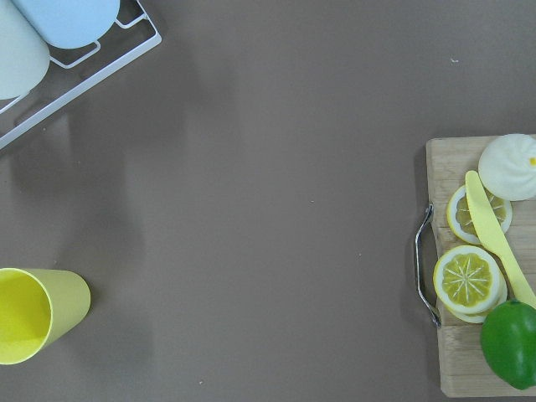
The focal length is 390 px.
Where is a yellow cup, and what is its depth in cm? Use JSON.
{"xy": [28, 324], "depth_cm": 36.1}
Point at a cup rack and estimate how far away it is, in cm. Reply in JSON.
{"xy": [77, 70], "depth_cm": 40.6}
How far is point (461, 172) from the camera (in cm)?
36.3
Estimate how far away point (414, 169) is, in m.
0.382
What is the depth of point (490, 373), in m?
0.346
